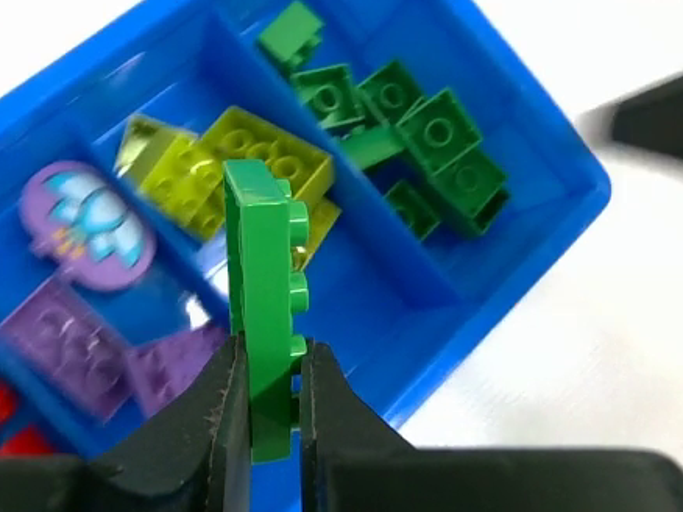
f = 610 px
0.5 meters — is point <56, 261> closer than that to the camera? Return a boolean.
true

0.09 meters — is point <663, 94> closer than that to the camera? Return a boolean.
false

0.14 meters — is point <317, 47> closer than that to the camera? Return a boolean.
false

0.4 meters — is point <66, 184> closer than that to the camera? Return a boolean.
true

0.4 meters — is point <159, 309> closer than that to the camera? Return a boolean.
true

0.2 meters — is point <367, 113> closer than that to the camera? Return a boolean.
false

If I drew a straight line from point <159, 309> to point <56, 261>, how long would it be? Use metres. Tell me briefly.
Around 0.055 meters.

